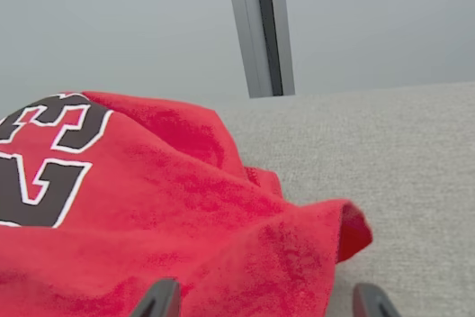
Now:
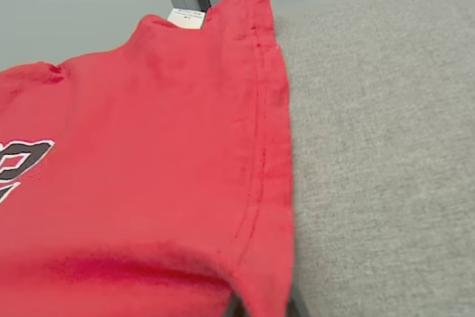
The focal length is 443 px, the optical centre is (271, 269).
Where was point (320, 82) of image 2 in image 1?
[434, 218]
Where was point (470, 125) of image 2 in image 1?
out of view
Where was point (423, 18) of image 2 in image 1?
out of view
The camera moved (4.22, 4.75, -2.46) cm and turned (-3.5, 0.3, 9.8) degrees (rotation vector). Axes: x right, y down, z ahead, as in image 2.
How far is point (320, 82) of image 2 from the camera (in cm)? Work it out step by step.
Match in image 1: (434, 218)
Lens distortion: small
Corrected for the turn = (434, 218) rotated by (3.5, -0.3, -9.8) degrees = (420, 163)
Parallax in x = 420 - 320 = 100 px
Pixels from centre = 420 - 271 = 149 px
Depth = (focal length × move right - pixels from centre × move ahead) / parallax = (443 × 4.22 - 149 × (-2.46)) / 100 = (1869.46 - (-366.54)) / 100 = 2236 / 100 = 22.4 cm
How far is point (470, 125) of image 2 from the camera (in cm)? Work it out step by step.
Match in image 1: out of view, so can't triangulate
Depth by eye ≈ 17.5 cm
